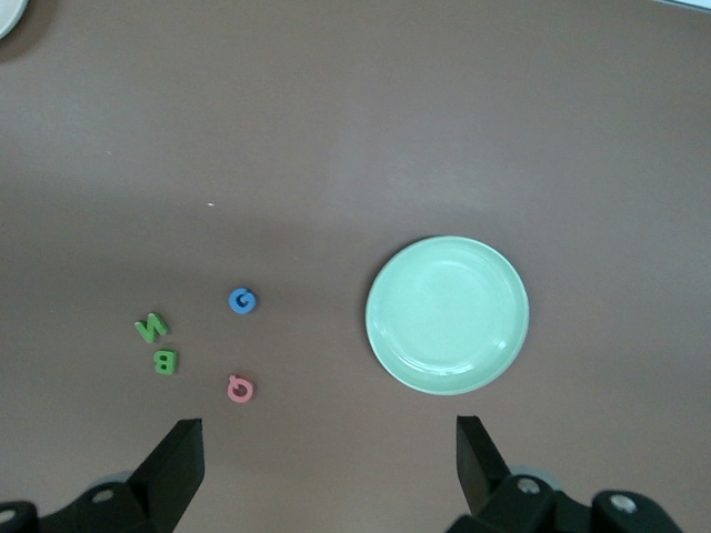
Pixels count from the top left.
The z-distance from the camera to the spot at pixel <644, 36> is 0.502 m.
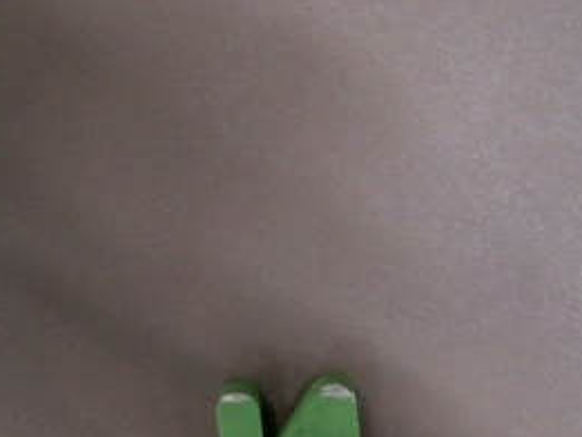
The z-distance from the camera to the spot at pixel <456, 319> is 0.183 m.
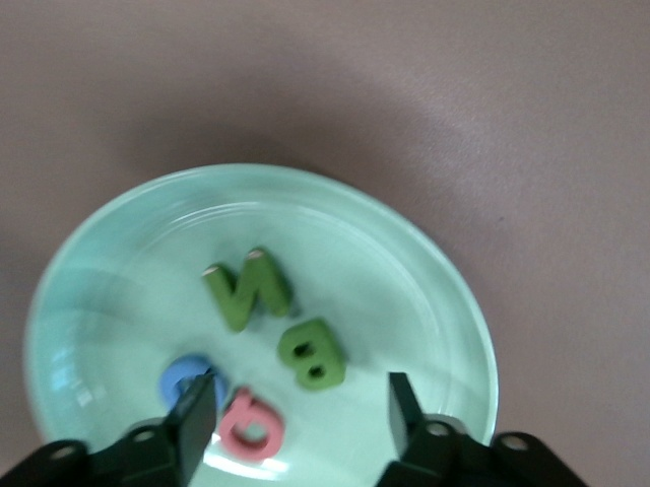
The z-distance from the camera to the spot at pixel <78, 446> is 0.104 m.
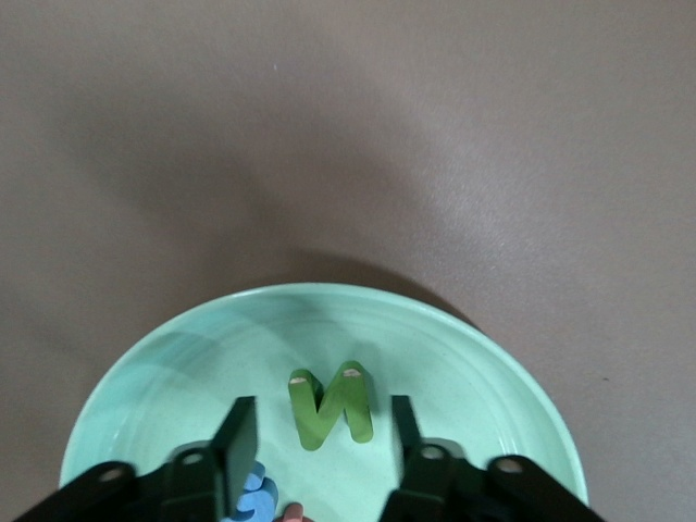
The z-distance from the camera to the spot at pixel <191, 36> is 0.148 m.
